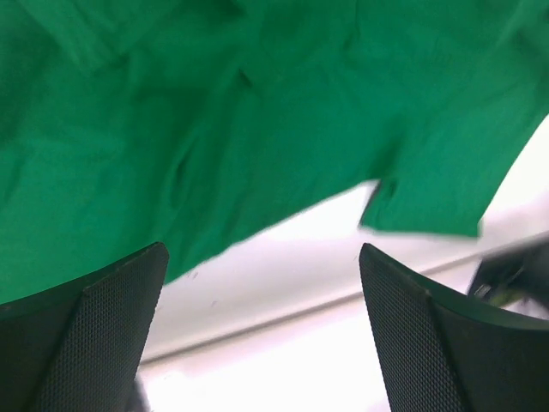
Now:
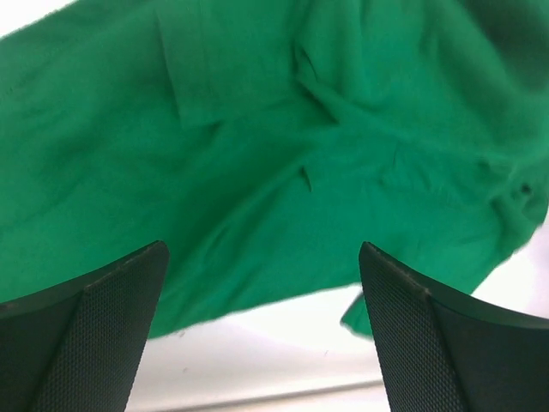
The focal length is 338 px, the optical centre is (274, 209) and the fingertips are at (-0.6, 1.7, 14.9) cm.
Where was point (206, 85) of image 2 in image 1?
[82, 16]
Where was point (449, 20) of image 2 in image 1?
out of view
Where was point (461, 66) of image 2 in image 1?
out of view
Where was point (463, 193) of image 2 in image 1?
[465, 41]
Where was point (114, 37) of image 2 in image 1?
out of view
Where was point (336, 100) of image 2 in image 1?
out of view
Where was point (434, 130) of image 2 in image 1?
out of view
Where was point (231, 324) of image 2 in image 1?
[239, 254]
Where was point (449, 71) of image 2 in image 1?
out of view
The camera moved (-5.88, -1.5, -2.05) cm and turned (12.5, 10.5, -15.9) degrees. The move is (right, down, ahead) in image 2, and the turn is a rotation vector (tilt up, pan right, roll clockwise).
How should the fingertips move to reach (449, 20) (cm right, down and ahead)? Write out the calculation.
Same point in image 1: out of view, so can't triangulate
Estimated depth ≈ 22.2 cm
Right of the camera ≈ 11.7 cm
Down from the camera ≈ -12.6 cm
Offset = (right, down, depth) - fingertips = (11.7, -12.6, 22.2) - (-0.6, 1.7, 14.9) = (12.3, -14.3, 7.3) cm
Would the fingertips close on that exact spot? no
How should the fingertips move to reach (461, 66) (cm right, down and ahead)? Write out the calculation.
Same point in image 1: out of view, so can't triangulate
Estimated depth ≈ 24.2 cm
Right of the camera = (x - centre x) * depth / focal length = (461 - 274) * 24.2 / 338 = 13.4 cm
Down from the camera = (y - centre y) * depth / focal length = (66 - 209) * 24.2 / 338 = -10.2 cm
Offset = (right, down, depth) - fingertips = (13.4, -10.2, 24.2) - (-0.6, 1.7, 14.9) = (14.0, -11.9, 9.3) cm
Would the fingertips close on that exact spot? no
